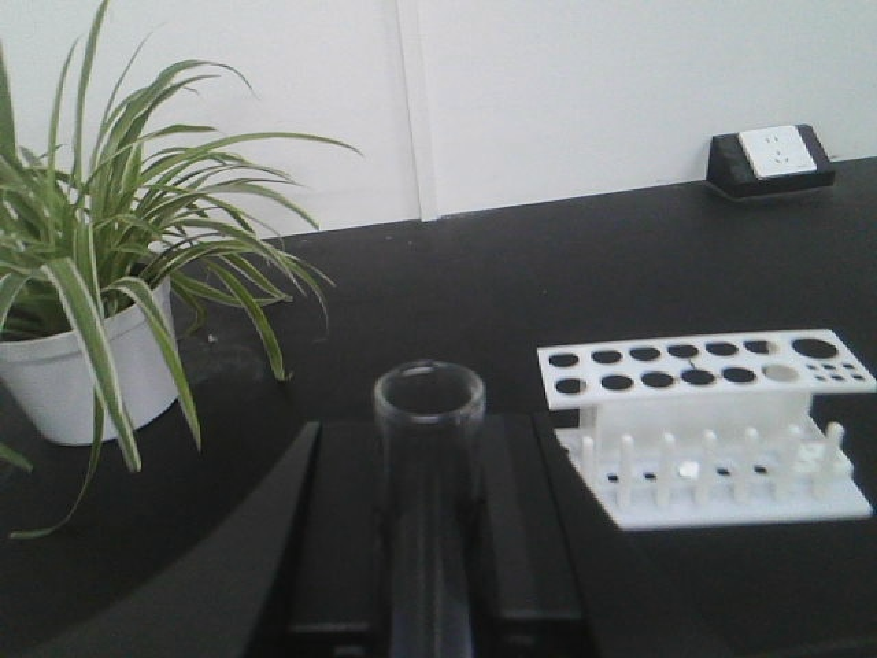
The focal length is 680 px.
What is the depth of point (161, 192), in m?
0.615
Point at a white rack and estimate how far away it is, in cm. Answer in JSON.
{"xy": [695, 432], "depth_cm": 50.5}
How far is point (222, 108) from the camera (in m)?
0.936
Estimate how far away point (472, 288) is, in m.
0.829
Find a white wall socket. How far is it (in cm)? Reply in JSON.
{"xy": [777, 151], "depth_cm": 98.6}
